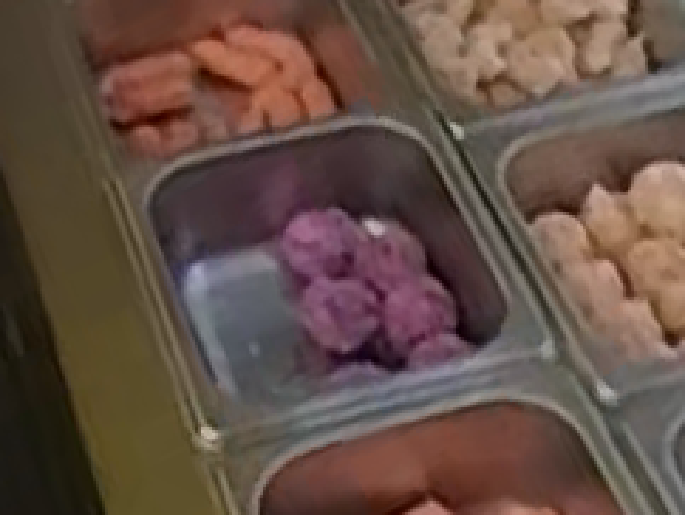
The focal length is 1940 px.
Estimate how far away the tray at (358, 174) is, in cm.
88.1
